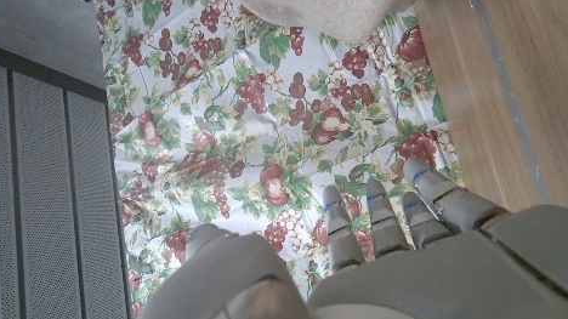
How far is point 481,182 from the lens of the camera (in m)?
0.381

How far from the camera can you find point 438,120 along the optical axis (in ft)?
1.693

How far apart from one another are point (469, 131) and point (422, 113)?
0.488 feet

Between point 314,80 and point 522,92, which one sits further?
point 314,80

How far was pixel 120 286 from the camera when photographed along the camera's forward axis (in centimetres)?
146.3

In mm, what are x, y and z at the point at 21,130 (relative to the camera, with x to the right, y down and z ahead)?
(-1111, -101, 1332)

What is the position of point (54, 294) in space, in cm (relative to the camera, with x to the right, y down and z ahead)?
(-96.4, 53.4, 122.7)

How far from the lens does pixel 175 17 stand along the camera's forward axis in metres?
0.831

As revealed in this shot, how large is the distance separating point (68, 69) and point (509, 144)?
1.852m

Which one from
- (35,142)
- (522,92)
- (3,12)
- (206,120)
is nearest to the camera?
(522,92)

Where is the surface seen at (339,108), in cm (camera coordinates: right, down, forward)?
(12.9, -10.4, 61.6)

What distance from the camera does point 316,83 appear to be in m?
0.653

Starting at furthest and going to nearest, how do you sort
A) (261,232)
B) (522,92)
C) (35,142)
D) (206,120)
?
(35,142)
(206,120)
(261,232)
(522,92)

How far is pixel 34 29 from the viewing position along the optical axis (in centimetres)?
130.2

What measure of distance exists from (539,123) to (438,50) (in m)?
0.293

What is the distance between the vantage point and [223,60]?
28.95 inches

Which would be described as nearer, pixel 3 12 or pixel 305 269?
pixel 305 269

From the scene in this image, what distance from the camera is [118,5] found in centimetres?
95.4

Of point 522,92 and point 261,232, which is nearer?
point 522,92

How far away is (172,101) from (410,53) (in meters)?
0.601

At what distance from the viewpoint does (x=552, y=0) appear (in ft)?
0.547

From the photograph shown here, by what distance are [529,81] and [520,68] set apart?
16 millimetres

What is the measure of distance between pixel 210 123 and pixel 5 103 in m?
1.128
